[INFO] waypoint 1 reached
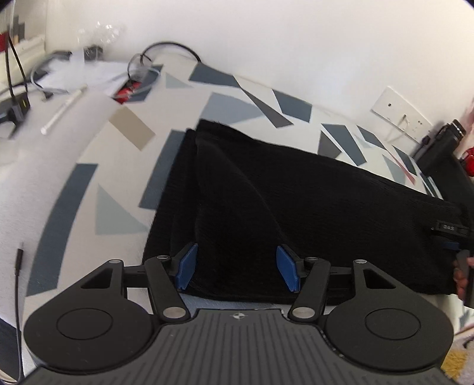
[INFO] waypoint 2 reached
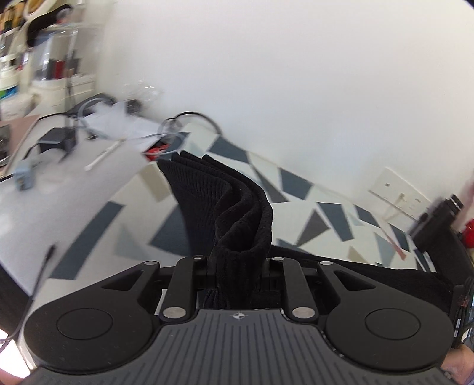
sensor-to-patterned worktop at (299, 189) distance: 21.2 inches
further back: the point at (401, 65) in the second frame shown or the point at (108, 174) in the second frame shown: the point at (401, 65) in the second frame shown
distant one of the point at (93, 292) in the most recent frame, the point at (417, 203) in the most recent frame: the point at (417, 203) in the most recent frame
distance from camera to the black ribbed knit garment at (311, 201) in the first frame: 10.3 inches
